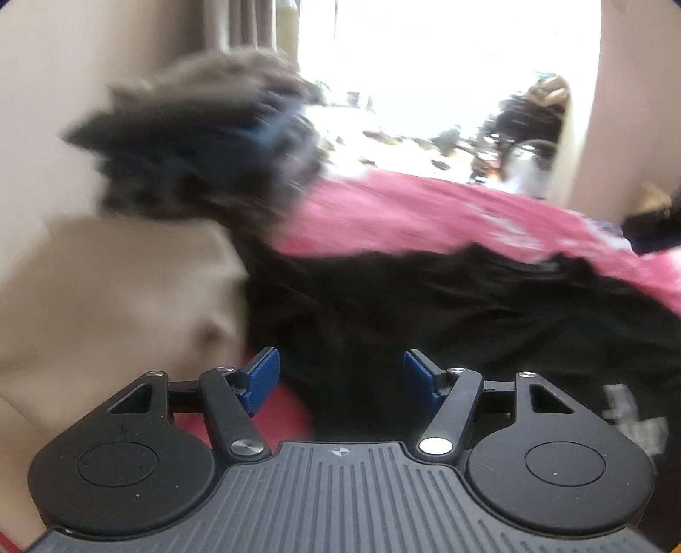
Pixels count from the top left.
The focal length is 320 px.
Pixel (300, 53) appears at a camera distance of 1.378 m.
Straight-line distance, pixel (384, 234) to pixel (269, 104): 0.193 m.
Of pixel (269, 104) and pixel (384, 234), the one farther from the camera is pixel (384, 234).
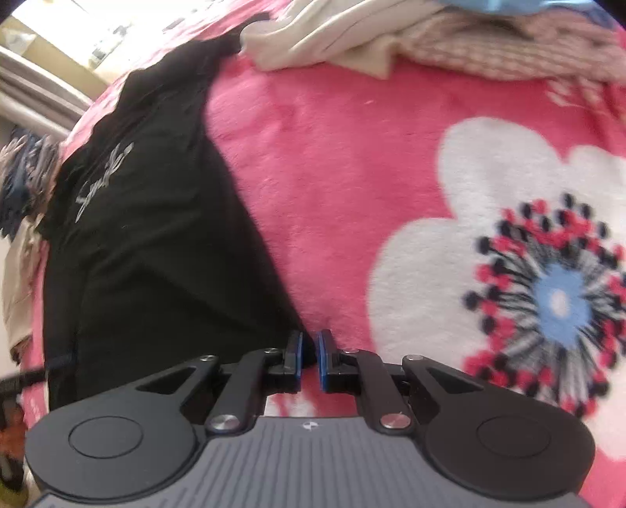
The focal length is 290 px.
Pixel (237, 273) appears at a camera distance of 0.209 m.
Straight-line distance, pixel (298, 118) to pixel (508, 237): 0.187 m.
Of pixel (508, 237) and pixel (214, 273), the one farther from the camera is pixel (214, 273).
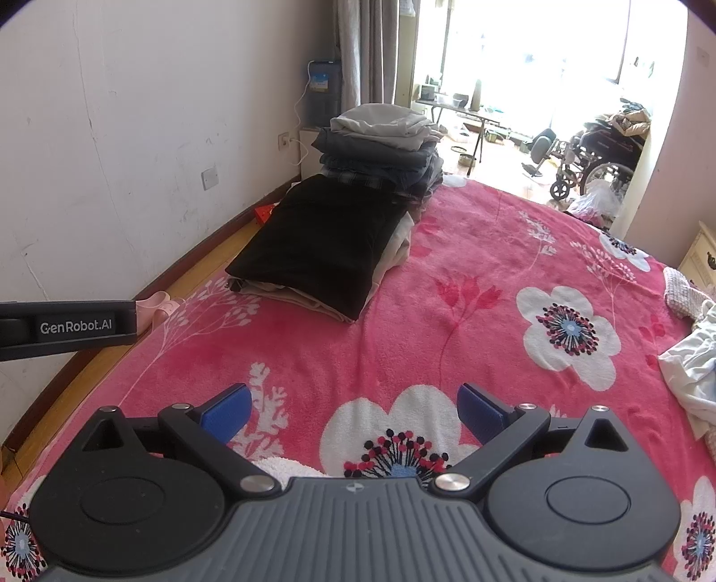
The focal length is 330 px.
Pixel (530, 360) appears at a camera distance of 0.456 m.
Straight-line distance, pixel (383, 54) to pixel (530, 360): 1.554 m.
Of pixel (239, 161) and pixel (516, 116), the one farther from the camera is pixel (516, 116).
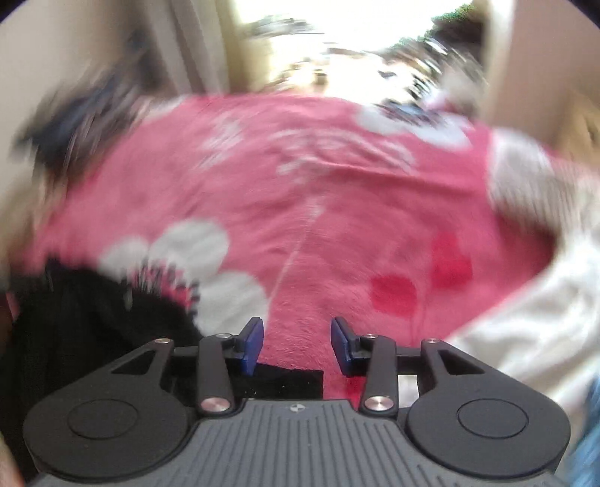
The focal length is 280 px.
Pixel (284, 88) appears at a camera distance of 1.752 m.
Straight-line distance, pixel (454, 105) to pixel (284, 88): 1.166 m.
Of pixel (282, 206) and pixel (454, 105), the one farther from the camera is pixel (454, 105).
